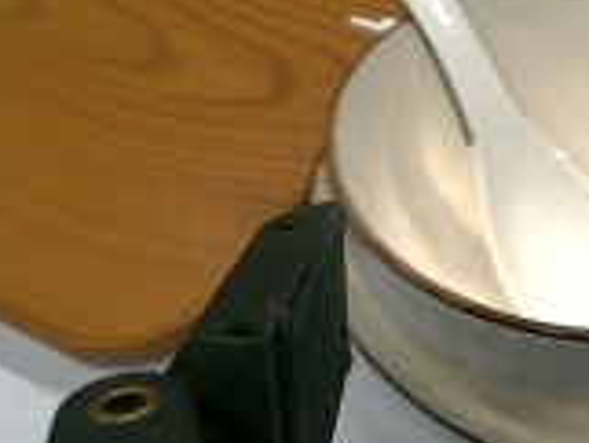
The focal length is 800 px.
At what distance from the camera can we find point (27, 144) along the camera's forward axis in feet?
0.98

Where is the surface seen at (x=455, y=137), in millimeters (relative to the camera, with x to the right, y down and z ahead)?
(44, -23, 210)

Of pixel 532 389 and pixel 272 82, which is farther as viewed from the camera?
pixel 272 82

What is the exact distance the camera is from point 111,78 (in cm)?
31.8

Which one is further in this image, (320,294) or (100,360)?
(100,360)

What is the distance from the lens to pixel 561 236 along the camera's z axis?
7.58 inches

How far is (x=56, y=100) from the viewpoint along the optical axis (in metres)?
0.31

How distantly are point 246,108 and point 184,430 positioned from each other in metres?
0.24

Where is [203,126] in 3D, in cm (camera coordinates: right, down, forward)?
(-3.0, -3.4, 29.3)

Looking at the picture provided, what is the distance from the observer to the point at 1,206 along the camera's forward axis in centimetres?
27.9

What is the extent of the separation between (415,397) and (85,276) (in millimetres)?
120

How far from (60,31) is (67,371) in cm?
16.5

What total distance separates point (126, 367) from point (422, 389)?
0.09 meters

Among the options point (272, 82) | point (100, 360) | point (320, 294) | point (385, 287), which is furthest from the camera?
point (272, 82)

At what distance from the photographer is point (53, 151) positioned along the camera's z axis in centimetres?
29.4

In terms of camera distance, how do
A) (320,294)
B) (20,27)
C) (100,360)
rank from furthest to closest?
(20,27), (100,360), (320,294)

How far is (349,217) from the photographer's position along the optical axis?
162mm

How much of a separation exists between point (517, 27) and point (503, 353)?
0.334ft

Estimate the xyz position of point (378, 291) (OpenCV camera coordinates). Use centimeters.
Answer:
(1.9, 1.6, 17.7)

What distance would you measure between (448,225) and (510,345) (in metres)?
0.07

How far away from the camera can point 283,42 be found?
0.32m

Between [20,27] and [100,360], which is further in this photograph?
[20,27]

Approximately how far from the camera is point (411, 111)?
0.686 feet
